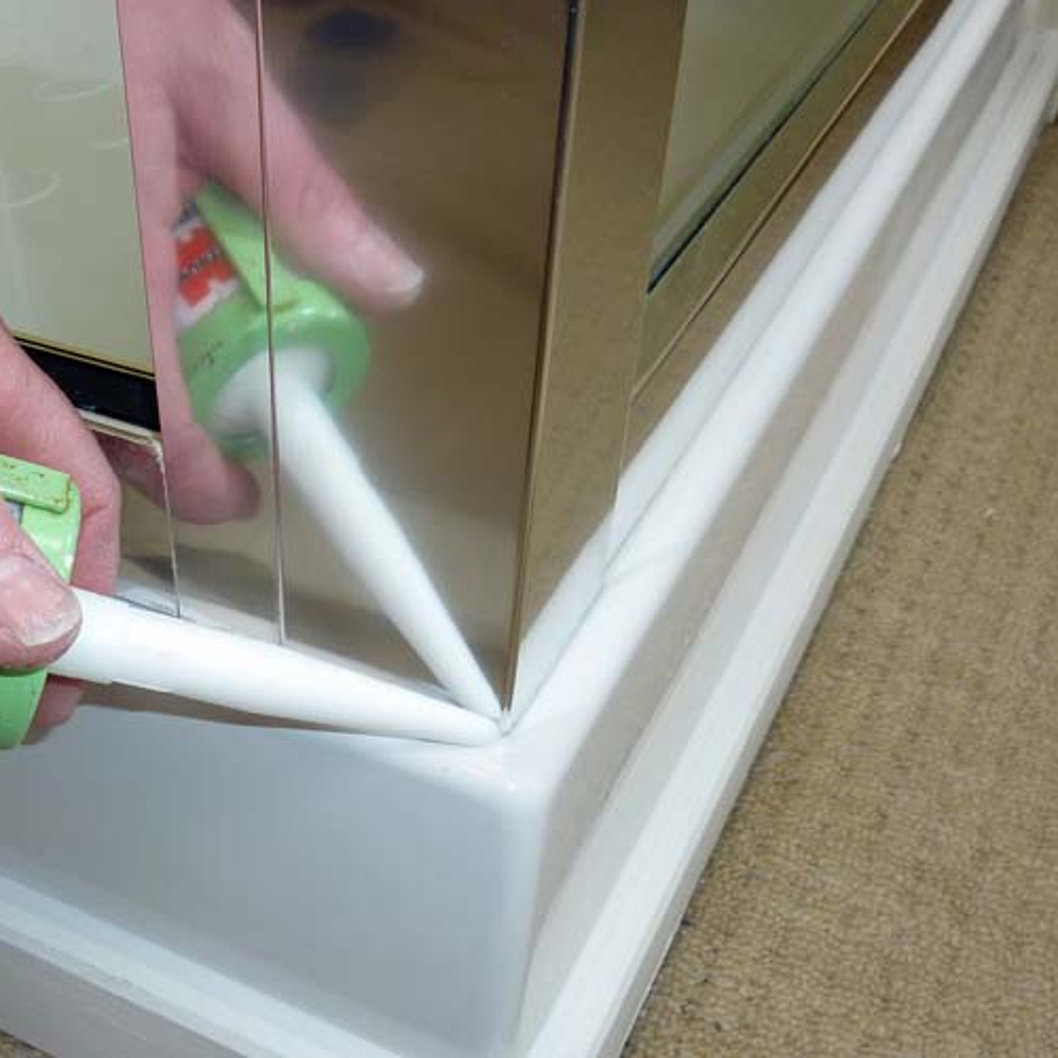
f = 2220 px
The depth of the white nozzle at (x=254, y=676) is 401 millimetres.
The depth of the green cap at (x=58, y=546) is 382 millimetres.
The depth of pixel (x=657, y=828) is 530 millimetres.
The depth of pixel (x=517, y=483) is 378 millimetres.
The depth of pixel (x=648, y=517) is 466 millimetres.
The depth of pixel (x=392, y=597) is 405 millimetres.
